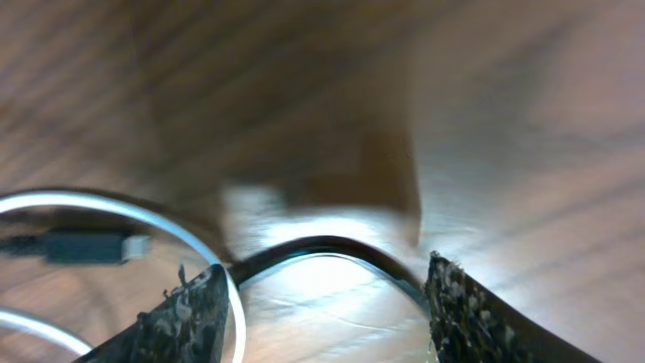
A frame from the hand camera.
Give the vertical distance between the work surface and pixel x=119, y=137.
Its height is 0.0 inches.
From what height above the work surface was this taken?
The camera is at 3.3 inches.
